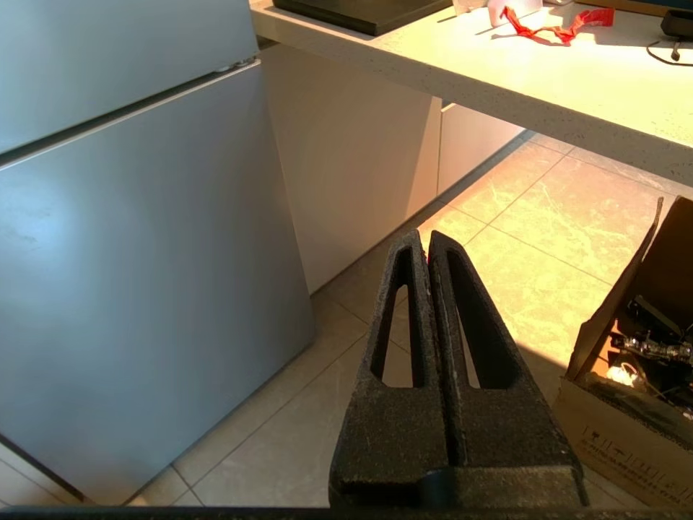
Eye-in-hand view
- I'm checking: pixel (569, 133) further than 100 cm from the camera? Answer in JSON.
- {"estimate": false}
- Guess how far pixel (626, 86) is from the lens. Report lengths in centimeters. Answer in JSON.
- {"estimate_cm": 51}
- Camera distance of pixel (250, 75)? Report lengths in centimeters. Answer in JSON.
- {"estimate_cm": 77}
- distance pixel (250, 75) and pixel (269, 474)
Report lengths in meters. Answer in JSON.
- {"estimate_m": 0.83}
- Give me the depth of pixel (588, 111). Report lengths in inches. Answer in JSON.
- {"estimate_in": 19}
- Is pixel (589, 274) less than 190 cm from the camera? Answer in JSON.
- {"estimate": true}
